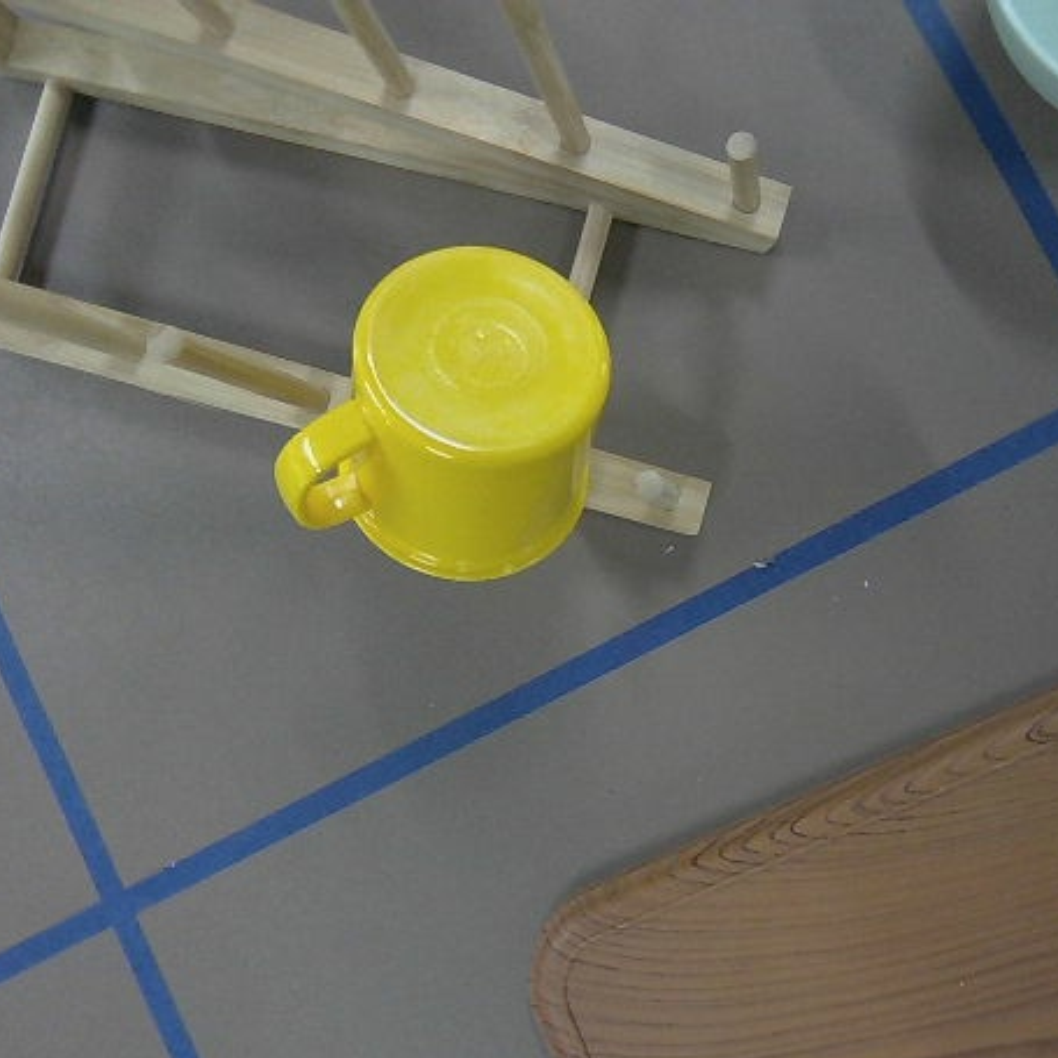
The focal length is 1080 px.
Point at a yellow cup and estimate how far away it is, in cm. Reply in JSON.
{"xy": [452, 454], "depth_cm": 26.4}
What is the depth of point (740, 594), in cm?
36.9
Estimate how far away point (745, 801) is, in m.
0.36
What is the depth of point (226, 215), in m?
0.40
